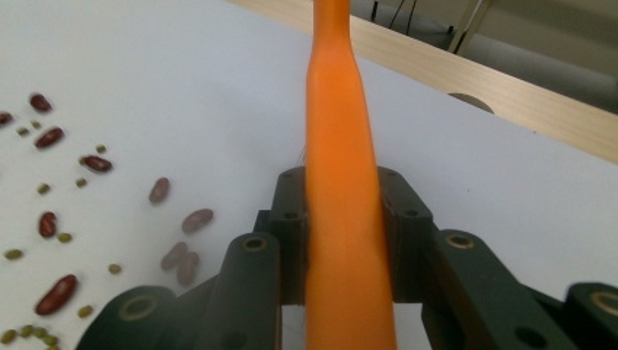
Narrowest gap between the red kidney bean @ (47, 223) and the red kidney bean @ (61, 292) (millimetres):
27
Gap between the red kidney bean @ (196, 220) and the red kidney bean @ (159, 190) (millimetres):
19
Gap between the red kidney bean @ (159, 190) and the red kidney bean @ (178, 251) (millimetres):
29
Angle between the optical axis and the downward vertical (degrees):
38
